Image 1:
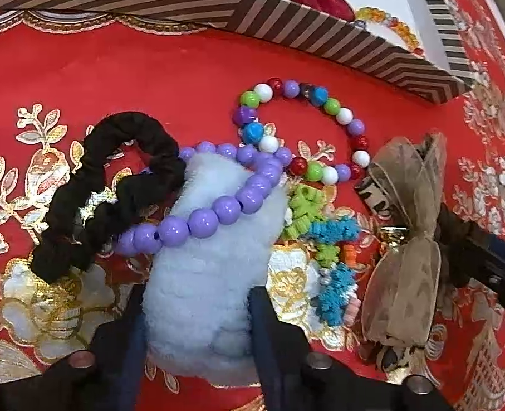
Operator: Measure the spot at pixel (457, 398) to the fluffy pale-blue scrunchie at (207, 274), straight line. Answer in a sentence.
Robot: It's about 241 millimetres.
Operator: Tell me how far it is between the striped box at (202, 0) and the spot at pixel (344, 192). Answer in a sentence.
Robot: It's about 122 millimetres.
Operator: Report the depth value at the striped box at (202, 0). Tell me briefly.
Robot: Roughly 143 millimetres.
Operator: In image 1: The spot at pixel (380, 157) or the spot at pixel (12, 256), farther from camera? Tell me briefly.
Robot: The spot at pixel (380, 157), I'd say.
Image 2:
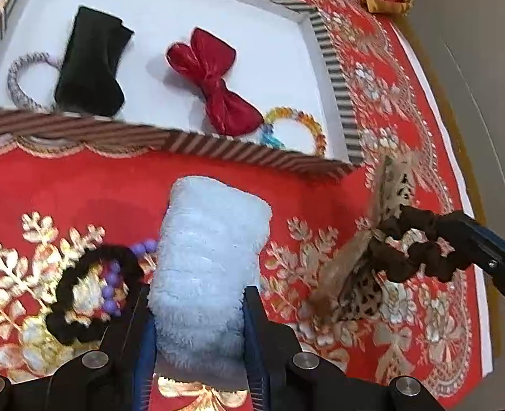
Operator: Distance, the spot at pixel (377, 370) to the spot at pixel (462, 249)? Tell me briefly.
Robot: Around 169 millimetres, point to point.
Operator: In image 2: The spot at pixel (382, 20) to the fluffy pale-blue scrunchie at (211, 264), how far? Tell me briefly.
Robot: Estimated: 650 millimetres.
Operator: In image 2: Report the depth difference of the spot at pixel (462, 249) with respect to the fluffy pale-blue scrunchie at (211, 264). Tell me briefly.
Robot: Roughly 81 millimetres farther from the camera.
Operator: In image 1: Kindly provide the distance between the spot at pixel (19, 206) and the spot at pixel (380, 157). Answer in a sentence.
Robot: My estimate is 182 millimetres.
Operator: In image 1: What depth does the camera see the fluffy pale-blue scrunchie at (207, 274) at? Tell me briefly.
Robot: Around 106 millimetres.
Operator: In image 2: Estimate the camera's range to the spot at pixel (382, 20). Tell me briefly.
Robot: Approximately 565 millimetres.
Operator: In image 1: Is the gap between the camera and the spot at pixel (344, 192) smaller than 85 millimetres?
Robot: no
